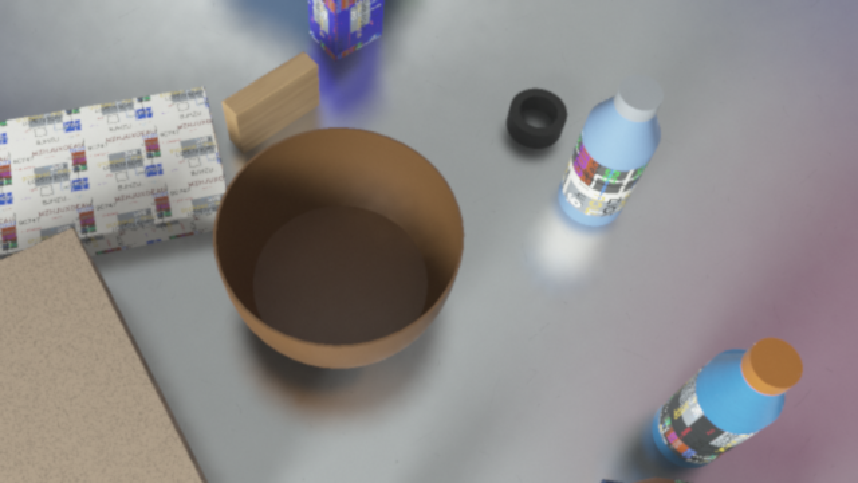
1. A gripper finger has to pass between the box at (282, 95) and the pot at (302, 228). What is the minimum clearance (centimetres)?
5.6
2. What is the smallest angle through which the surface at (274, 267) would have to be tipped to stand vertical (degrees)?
90
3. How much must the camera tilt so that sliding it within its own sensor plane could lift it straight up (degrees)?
62
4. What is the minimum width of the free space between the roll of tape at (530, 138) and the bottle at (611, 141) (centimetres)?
2.9
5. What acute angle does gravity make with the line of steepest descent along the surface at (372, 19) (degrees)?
0
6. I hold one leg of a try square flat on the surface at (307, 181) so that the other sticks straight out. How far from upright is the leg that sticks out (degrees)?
74
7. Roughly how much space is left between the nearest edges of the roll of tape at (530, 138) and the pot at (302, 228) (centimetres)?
11.6
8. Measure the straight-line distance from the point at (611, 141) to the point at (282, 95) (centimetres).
25.4
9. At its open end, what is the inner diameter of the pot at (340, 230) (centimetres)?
16.1
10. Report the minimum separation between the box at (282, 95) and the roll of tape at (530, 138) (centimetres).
15.6
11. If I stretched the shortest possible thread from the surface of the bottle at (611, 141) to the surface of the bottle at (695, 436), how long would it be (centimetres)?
14.7
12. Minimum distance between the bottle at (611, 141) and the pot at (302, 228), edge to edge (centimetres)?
10.5
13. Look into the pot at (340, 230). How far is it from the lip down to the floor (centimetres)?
7.8
